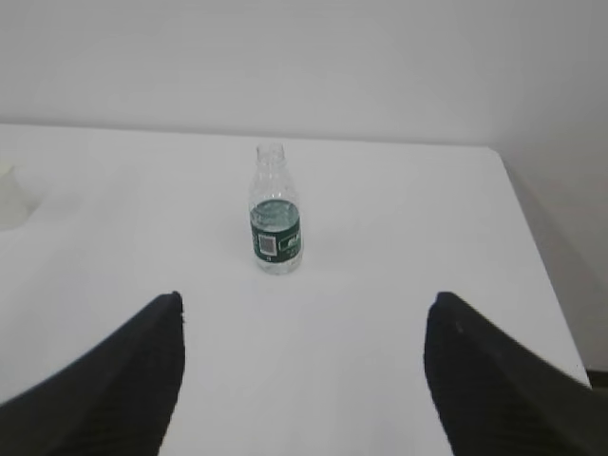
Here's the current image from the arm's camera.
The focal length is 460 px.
Camera distance of the spot at pixel (x=550, y=381)?
77 mm

What's the camera depth reading for the spot at pixel (x=572, y=189)?
861 mm

Where in the image do you see the cup, and how far from the camera (in mm)?
(x=12, y=202), 628 mm

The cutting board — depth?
I can't tell, because I don't see any cutting board.

